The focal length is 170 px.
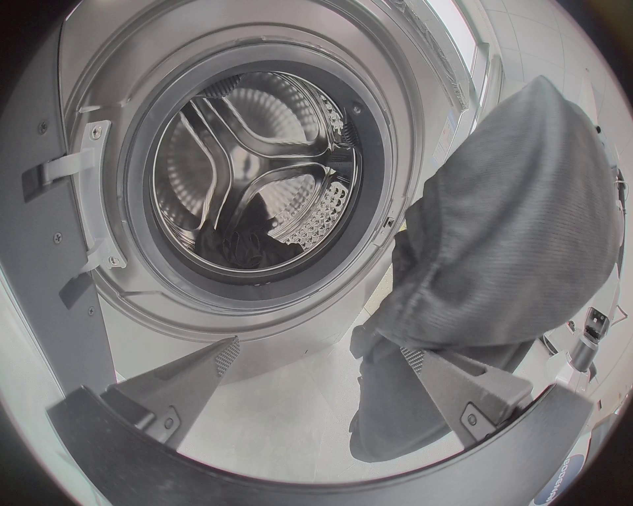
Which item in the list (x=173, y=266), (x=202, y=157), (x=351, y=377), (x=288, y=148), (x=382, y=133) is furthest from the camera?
(x=351, y=377)

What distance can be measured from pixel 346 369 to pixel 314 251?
43.2 cm

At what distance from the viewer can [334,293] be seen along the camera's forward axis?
33.3cm

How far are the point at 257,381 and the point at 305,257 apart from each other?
37.0cm

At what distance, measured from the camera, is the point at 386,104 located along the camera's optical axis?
6.23 inches

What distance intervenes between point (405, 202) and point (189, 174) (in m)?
0.458

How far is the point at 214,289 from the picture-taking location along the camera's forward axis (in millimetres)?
205

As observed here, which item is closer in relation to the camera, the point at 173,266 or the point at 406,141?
the point at 173,266

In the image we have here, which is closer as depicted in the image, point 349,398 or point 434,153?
point 434,153

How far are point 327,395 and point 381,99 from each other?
25.46 inches

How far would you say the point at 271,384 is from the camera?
390 millimetres

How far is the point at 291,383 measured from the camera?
411mm

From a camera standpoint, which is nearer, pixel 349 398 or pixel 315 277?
pixel 315 277

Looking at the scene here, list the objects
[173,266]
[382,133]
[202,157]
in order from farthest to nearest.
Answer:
[202,157] → [382,133] → [173,266]

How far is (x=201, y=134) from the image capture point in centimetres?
27.9

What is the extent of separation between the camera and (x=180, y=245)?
7.68 inches

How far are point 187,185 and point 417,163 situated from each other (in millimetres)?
472

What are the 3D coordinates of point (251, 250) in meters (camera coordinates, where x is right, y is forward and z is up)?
(-0.145, 0.371, 0.005)

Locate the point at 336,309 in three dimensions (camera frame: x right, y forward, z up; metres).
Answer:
(0.047, 0.374, -0.130)

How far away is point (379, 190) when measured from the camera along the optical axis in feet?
0.786

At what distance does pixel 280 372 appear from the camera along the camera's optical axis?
42.8 centimetres

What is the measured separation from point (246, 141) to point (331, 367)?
67.7cm

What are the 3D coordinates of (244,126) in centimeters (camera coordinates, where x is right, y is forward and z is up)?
(-15.9, 30.9, 28.1)
